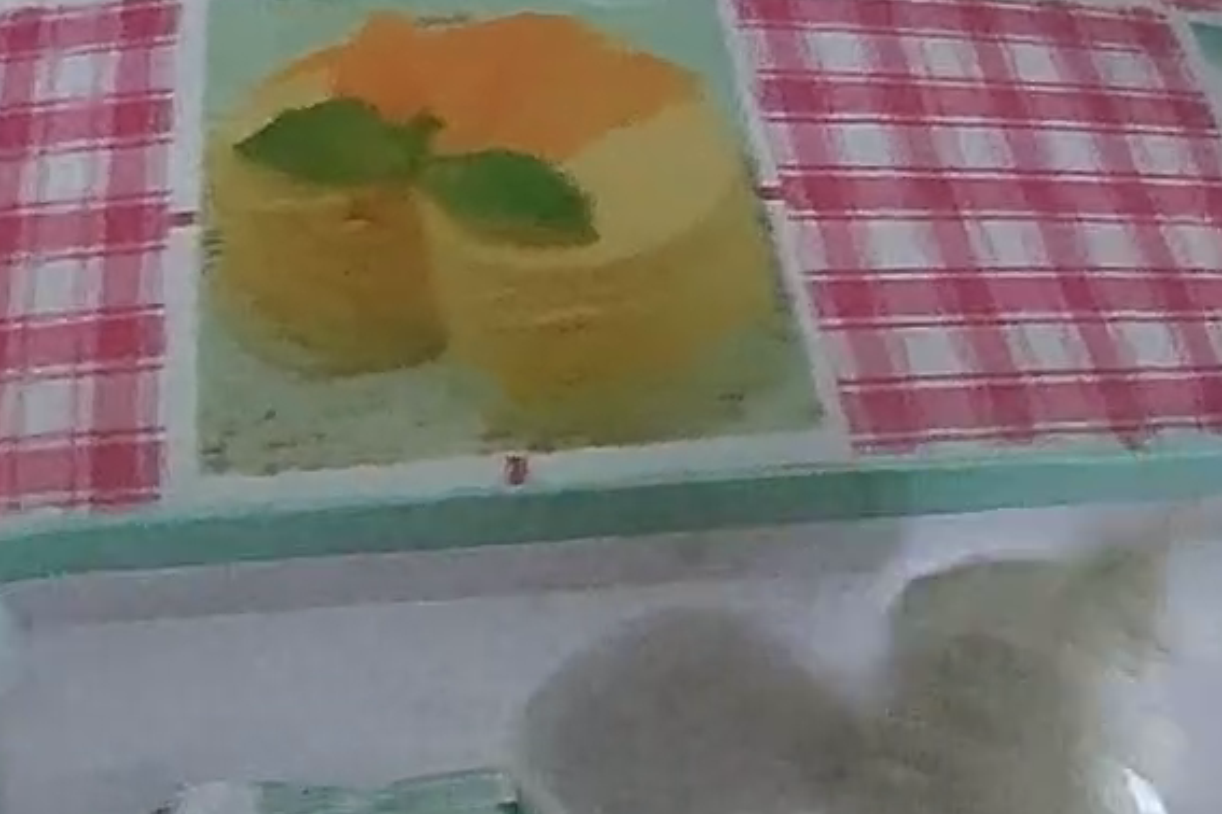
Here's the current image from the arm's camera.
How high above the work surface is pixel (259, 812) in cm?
3.3 cm

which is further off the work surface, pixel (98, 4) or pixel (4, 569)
Pixel (4, 569)

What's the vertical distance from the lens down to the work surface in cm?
21.0 cm

